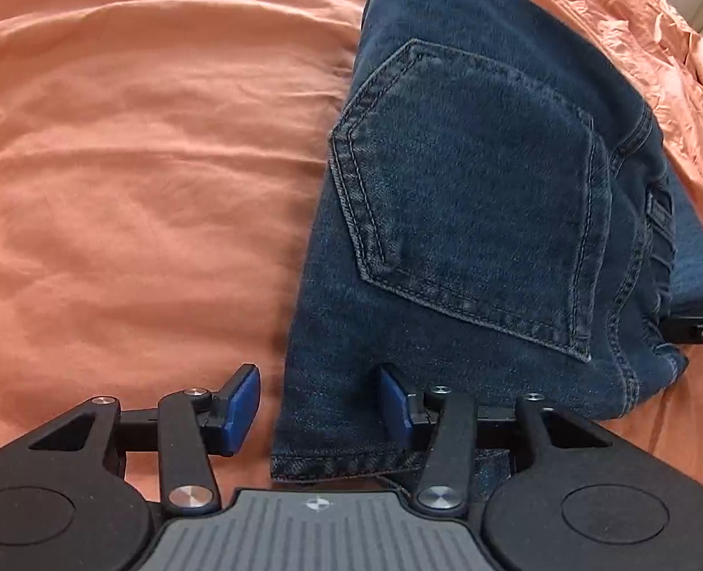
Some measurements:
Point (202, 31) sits 23 cm from the camera.
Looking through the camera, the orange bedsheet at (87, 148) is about 18 cm away.
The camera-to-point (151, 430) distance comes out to 9 cm.
